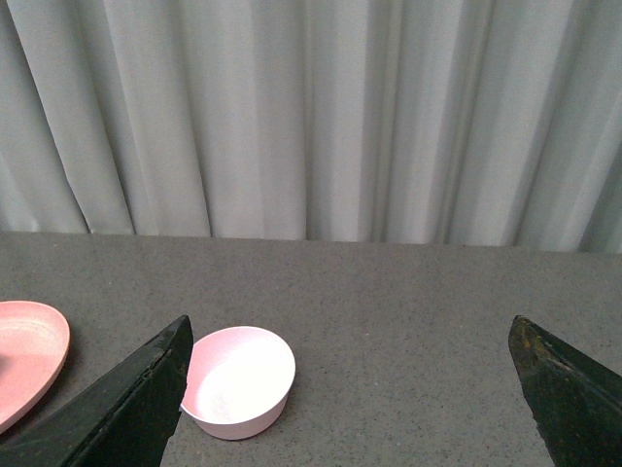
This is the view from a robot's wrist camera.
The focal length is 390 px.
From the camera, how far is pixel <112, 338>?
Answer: Approximately 500 millimetres.
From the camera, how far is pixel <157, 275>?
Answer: Approximately 619 millimetres.
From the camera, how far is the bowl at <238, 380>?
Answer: Approximately 442 millimetres.
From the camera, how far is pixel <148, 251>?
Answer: Approximately 683 millimetres.
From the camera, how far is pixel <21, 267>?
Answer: Approximately 643 millimetres.
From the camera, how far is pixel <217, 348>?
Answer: Approximately 450 millimetres.
